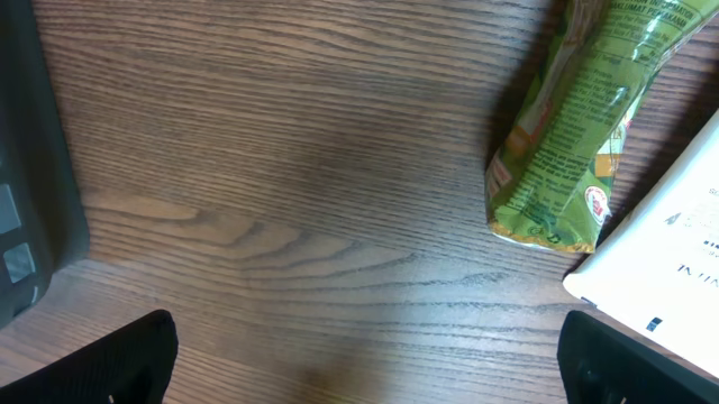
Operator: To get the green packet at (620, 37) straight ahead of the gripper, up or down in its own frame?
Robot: You'd move up.
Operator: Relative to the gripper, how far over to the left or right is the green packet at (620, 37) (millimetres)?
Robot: It's 72 millimetres right.
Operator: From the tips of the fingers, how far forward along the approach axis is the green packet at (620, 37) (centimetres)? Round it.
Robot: 4 centimetres ahead.
